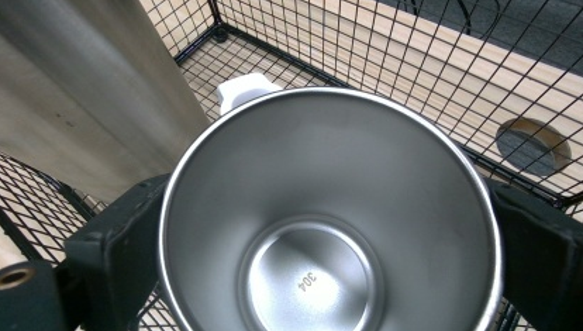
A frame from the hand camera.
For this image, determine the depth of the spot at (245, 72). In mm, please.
276
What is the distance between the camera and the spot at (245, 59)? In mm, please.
282
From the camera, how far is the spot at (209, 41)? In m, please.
0.300
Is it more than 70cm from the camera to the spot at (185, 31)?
no
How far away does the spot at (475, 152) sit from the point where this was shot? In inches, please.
8.7
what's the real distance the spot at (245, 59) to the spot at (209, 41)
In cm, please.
4.9
